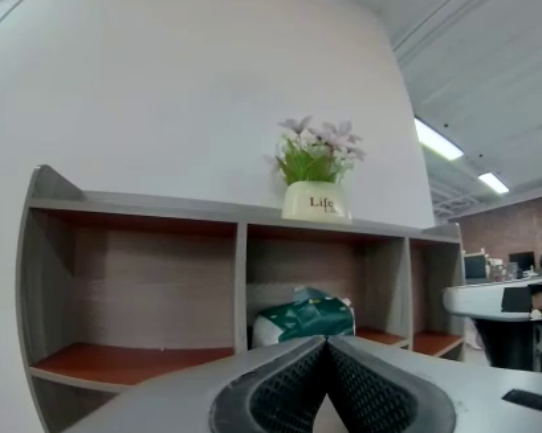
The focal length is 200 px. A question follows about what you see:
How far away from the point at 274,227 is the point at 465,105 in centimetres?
268.2

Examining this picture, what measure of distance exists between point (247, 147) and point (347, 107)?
36.2 cm

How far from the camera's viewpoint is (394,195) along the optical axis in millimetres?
525

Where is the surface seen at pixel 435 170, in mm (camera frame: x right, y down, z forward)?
(2713, -879, 2660)

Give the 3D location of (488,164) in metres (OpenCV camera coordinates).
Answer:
(3.608, -1.044, 2.166)

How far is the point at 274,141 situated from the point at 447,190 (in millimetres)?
4500

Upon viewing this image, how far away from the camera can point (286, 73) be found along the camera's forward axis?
52.7cm

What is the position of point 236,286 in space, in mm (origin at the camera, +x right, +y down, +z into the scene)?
(-44, 85, 241)

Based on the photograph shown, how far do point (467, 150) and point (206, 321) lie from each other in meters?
3.65

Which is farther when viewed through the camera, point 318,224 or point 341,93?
point 341,93

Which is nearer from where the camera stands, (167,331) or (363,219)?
(167,331)

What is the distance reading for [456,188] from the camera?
305.8 cm

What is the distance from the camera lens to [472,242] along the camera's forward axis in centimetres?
324.2

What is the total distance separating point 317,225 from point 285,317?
14.2 cm

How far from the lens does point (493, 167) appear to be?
2.18 metres

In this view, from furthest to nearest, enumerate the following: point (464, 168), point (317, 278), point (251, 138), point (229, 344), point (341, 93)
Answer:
point (464, 168)
point (341, 93)
point (251, 138)
point (317, 278)
point (229, 344)

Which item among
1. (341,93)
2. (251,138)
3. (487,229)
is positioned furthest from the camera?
(487,229)

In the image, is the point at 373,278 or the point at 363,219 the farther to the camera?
the point at 363,219

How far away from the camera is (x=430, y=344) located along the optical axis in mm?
332

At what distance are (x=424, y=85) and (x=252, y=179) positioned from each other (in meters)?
2.16

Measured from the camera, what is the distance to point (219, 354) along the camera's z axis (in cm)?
29.3

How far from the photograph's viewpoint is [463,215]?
3.56 meters

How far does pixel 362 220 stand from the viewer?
46.5 centimetres
